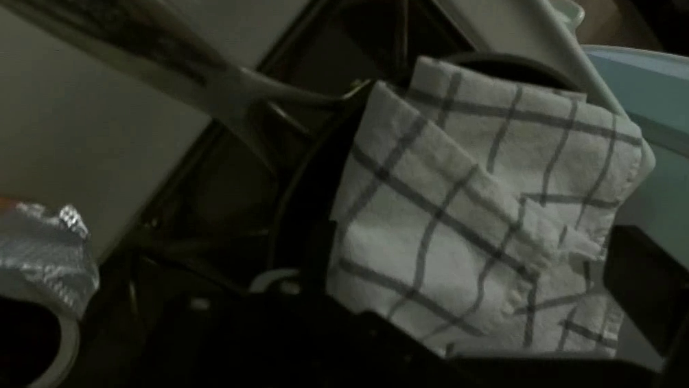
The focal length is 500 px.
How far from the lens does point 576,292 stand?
261mm

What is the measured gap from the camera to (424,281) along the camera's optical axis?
212 millimetres

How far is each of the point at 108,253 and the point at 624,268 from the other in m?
0.268

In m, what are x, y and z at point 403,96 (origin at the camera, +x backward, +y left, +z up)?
(-0.207, -0.024, 0.040)

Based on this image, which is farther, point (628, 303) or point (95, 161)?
point (95, 161)

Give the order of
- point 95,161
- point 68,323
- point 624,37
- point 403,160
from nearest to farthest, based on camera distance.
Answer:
point 403,160 → point 68,323 → point 95,161 → point 624,37

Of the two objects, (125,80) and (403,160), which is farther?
(125,80)

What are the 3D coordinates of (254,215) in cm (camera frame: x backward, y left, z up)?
(-31.9, 5.6, -1.3)

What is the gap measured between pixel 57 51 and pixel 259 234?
13.9 centimetres

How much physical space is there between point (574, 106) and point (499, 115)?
0.043 meters

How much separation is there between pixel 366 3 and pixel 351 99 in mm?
89

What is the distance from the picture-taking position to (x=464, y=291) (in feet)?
0.724

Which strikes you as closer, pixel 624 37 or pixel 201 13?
pixel 201 13

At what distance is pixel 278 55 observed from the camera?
280 millimetres

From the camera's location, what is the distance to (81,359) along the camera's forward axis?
1.079ft

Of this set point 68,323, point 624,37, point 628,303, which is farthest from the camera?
point 624,37

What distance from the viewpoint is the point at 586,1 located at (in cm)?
127.8

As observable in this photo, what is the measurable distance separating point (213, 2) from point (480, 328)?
0.679ft

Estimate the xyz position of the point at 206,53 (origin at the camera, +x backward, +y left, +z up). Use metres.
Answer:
(-0.171, 0.046, 0.047)

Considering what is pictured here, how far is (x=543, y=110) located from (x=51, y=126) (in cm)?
23.8

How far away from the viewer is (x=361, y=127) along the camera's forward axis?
8.10 inches

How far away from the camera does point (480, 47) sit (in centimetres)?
30.6

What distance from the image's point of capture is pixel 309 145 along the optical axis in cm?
22.5
